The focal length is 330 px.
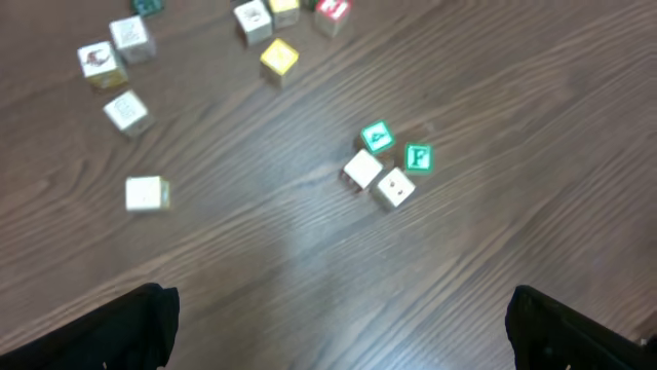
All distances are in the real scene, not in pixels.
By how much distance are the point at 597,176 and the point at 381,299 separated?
0.319 metres

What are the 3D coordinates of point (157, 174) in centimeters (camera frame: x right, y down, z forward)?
(-18.0, -1.2, 34.7)

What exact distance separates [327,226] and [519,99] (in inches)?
11.49

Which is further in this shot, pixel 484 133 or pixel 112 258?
pixel 484 133

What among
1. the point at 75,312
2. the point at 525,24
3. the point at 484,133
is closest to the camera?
the point at 75,312

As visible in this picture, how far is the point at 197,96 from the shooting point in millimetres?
365

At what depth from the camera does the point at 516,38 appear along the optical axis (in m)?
0.430

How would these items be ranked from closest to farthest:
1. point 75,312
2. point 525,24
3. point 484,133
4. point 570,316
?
point 570,316 < point 75,312 < point 484,133 < point 525,24

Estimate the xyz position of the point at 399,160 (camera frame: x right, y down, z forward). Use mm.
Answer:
(81, -29, 383)

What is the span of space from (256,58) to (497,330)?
412mm

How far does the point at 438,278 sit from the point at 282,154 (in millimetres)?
221

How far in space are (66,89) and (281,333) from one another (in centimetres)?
34.1

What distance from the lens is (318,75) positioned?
1.270 feet

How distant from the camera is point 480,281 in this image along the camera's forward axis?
1.238ft

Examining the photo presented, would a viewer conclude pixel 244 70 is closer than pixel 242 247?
No

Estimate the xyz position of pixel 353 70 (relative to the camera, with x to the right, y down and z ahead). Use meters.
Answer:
(0.029, -0.136, 0.394)

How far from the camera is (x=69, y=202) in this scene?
1.090ft

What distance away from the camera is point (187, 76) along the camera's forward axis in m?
0.367

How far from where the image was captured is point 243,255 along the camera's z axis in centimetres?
34.7

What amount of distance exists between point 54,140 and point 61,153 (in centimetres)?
1.6

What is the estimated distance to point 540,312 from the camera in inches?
3.10

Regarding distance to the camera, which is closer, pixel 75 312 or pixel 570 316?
pixel 570 316

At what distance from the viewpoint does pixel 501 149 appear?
404 millimetres
